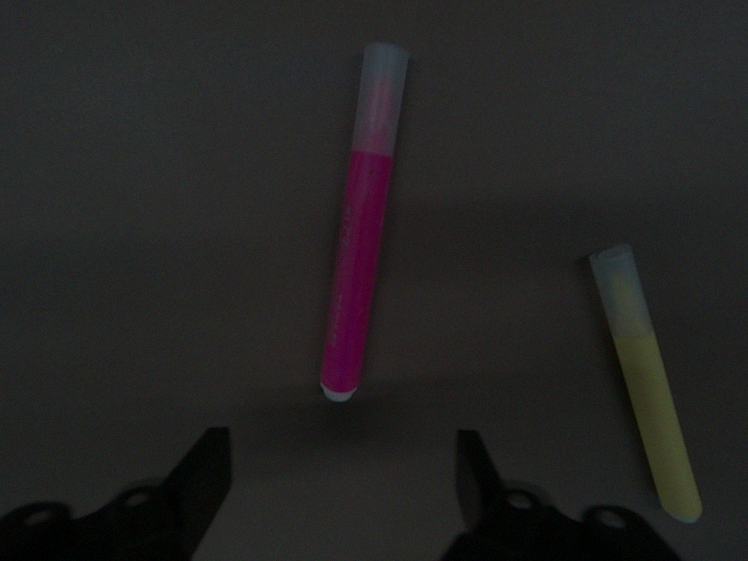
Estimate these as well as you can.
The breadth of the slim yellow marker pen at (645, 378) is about 1.5 cm.
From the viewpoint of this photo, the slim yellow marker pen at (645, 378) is 18.2 cm away.
